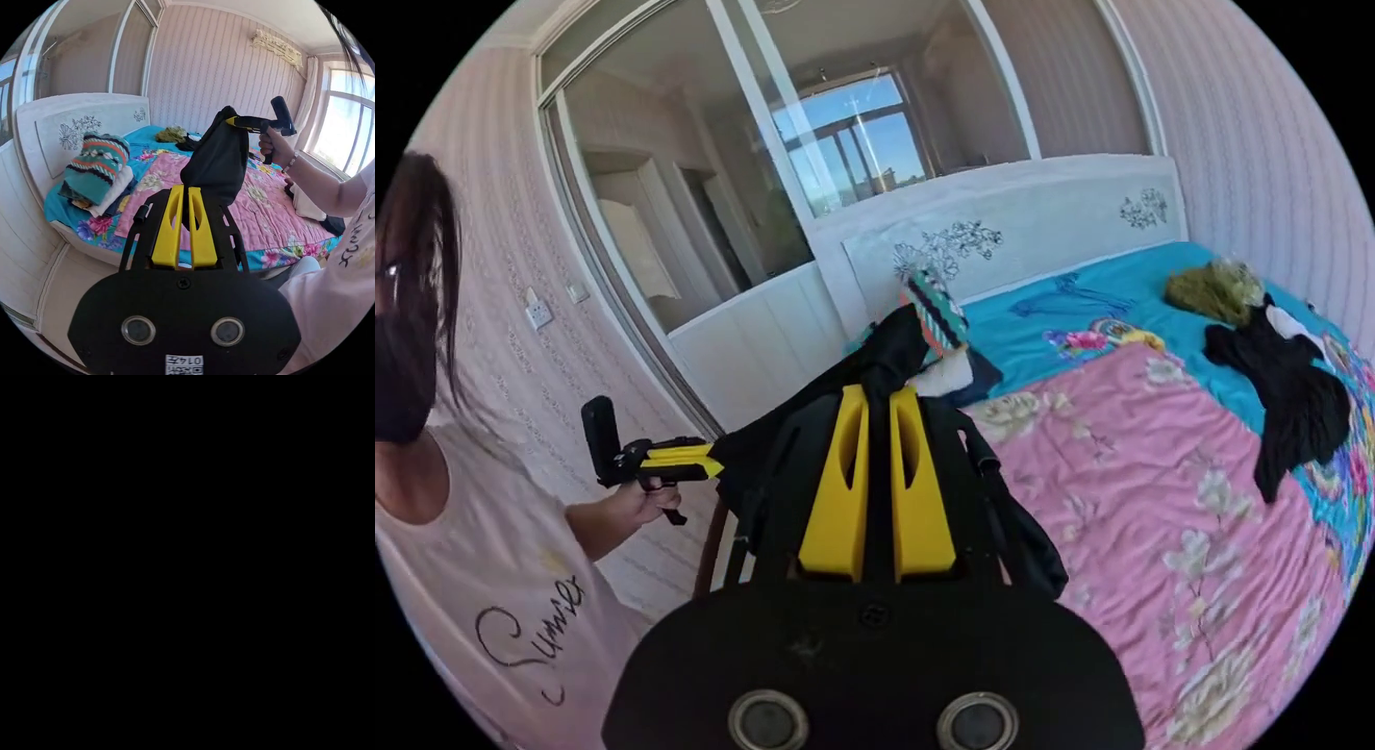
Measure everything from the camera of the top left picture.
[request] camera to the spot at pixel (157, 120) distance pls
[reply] 89 inches
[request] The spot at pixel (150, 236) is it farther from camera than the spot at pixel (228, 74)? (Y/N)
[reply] N
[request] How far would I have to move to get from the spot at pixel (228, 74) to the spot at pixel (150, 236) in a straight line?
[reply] 106 inches
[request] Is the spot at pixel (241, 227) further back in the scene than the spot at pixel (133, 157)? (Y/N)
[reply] N
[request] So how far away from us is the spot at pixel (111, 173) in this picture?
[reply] 20 inches
